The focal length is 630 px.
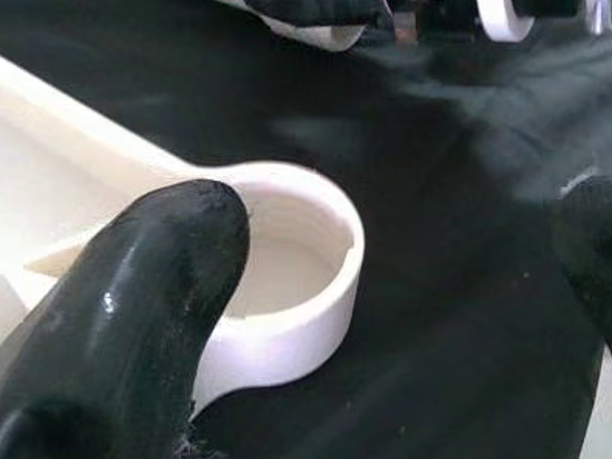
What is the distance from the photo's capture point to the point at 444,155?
0.277 m

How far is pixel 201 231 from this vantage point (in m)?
0.086

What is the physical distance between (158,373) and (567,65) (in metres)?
0.307

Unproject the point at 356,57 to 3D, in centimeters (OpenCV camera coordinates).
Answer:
(2.6, -8.7, 31.2)

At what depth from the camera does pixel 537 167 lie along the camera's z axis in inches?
10.71

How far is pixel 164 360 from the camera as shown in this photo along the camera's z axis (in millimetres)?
73

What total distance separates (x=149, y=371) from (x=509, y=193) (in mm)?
220

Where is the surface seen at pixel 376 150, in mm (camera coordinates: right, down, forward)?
(32, -35, 278)

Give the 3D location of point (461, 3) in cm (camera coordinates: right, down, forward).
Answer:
(5.9, -8.5, 22.8)

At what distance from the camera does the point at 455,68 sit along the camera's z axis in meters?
0.310

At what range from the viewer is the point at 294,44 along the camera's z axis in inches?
12.47

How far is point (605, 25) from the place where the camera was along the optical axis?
0.214 metres

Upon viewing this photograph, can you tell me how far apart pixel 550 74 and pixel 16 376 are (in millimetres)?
309

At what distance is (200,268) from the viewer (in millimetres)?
85

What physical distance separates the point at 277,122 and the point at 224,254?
0.199 meters

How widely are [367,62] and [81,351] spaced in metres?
0.270

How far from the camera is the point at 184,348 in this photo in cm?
7.9
